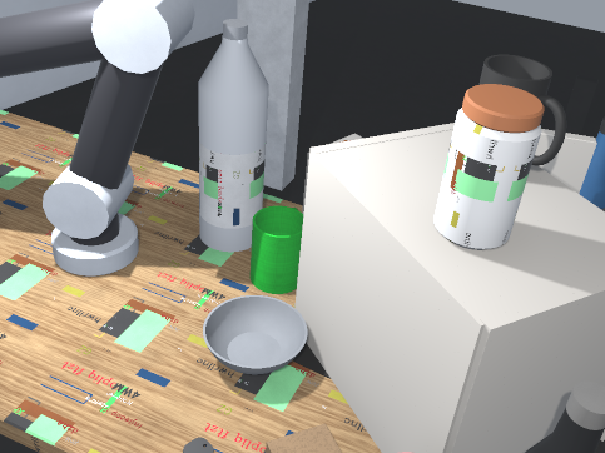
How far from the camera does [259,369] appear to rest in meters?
0.742

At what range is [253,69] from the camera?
0.839 meters

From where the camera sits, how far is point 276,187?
2.720 metres

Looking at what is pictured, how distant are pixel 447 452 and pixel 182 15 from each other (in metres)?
0.514

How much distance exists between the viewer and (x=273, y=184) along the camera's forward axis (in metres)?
2.719

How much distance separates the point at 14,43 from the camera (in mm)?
756

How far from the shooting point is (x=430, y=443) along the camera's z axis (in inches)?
24.28

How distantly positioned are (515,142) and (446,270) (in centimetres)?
11.8

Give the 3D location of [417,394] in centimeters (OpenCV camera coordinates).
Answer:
(10.4, 15.1, 61.9)

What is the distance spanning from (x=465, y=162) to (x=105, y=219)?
0.479 m

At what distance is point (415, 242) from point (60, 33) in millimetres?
443

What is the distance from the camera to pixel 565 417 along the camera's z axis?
0.495 m

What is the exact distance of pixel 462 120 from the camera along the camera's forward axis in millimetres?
546

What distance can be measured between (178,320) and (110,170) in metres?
0.199

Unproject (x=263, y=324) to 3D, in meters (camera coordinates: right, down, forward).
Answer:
(-0.047, 0.118, 0.833)

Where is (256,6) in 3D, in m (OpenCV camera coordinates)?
(-0.159, -0.756, 2.360)

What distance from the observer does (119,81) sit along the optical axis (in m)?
0.756
